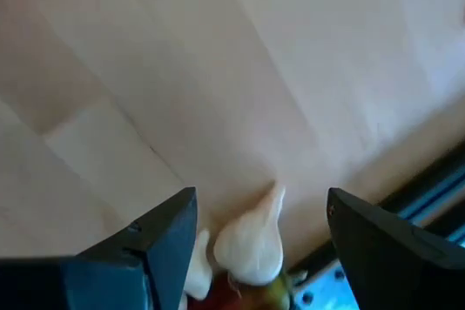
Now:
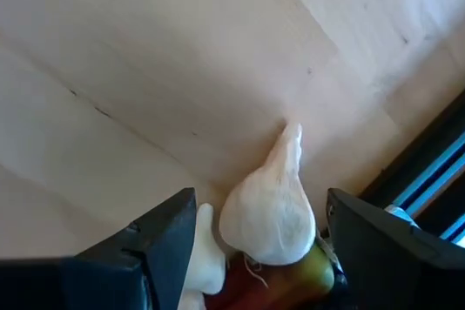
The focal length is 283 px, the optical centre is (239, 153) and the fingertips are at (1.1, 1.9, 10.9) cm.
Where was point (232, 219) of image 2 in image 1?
[224, 244]
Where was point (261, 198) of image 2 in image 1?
[249, 232]
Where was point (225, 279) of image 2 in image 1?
[209, 289]
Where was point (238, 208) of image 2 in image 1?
[230, 236]
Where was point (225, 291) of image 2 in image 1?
[205, 301]
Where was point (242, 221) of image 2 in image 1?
[232, 246]
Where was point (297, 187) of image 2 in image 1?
[275, 231]
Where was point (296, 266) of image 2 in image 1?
[263, 289]
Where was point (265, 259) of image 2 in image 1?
[243, 276]
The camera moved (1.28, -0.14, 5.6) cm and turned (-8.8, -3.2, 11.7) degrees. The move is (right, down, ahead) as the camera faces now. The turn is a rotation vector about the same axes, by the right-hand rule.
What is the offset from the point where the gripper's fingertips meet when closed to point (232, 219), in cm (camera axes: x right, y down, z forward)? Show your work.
Same point in image 1: (224, 244)
Lens distortion: small
Without the rotation = (224, 244) rotated by (8.8, 3.2, -11.7) degrees = (254, 198)
Disparity in x = 254 − 232 = 22 px
Pixels from centre = 254 − 239 = 15 px
Depth = (focal length × move right − pixels from centre × move ahead) ÷ disparity = (283 × 1.28 − 15 × 5.6) ÷ 22 = (362.24 − 84) ÷ 22 = 278.24 ÷ 22 = 12.6 cm
Right of the camera = (x − centre x) × depth ÷ focal length = (232 − 239) × 12.6 ÷ 283 = -0.3 cm
Down from the camera = (y − centre y) × depth ÷ focal length = (219 − 153) × 12.6 ÷ 283 = 2.9 cm
Offset = (right, down, depth) − fingertips = (-0.3, 2.9, 12.6) − (1.1, 1.9, 10.9) = (-1.4, 1.0, 1.7) cm
If I closed now, would that point be between the fingertips? maybe
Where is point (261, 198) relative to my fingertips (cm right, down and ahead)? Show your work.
Same point in image 1: (249, 232)
Lens distortion: small, but the point shifts too little to triangulate reliably
Depth by eye ≈ 12.8 cm
Right of the camera = (x − centre x) × depth ÷ focal length = (261 − 239) × 12.8 ÷ 283 = 1.0 cm
Down from the camera = (y − centre y) × depth ÷ focal length = (198 − 153) × 12.8 ÷ 283 = 2.0 cm
Offset = (right, down, depth) − fingertips = (1.0, 2.0, 12.8) − (1.1, 1.9, 10.9) = (-0.1, 0.1, 1.9) cm
If I closed now, would that point be between the fingertips? no
